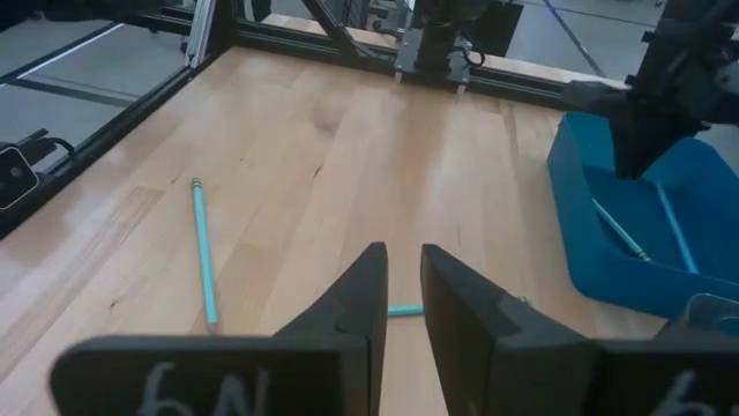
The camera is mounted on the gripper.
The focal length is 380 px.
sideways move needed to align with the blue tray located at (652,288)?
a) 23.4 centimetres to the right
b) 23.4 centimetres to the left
a
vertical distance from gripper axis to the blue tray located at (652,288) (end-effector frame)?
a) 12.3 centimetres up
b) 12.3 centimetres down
b
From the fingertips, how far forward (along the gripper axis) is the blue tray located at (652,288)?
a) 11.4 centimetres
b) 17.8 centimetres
b
